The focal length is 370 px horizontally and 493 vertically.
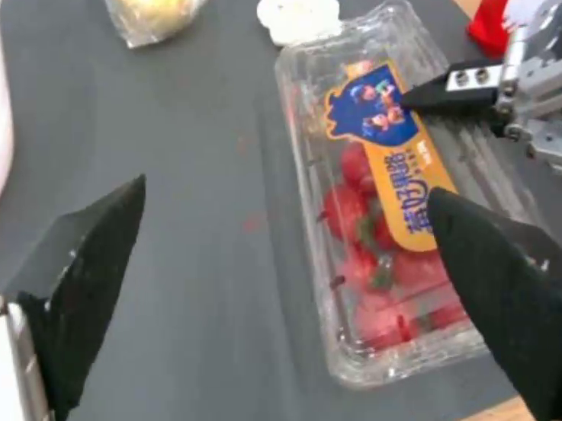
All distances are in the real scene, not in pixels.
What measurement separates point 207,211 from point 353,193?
9.7 centimetres

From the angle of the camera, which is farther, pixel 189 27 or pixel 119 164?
pixel 189 27

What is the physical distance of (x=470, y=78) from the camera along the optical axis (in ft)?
0.646

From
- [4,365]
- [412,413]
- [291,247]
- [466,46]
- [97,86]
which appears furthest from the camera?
[466,46]

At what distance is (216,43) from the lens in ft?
1.160

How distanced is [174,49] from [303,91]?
0.450 feet

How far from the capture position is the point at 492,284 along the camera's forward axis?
0.101 meters

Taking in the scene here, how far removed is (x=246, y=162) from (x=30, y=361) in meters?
0.216

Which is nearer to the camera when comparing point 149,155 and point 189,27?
point 149,155

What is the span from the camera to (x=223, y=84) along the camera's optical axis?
0.322m

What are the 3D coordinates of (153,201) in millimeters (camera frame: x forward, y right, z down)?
(247, -87, -5)

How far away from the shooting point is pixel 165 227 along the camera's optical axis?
0.780ft

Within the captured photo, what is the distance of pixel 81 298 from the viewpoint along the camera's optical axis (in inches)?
3.40

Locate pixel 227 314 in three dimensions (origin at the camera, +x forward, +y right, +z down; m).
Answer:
(0.215, -0.031, 0.045)

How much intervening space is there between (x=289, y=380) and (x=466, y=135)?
0.140 meters

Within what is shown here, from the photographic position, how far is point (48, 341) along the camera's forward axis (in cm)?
7.4

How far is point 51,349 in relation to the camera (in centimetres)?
7.4

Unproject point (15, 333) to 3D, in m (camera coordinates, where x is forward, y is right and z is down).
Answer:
(0.069, -0.052, 0.018)

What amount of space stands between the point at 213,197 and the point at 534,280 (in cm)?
20.0

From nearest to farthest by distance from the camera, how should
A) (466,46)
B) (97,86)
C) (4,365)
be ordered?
(4,365) < (97,86) < (466,46)

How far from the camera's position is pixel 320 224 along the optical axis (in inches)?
9.08

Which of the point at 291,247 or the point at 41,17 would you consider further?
the point at 41,17

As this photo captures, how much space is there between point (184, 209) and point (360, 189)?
11.5 cm
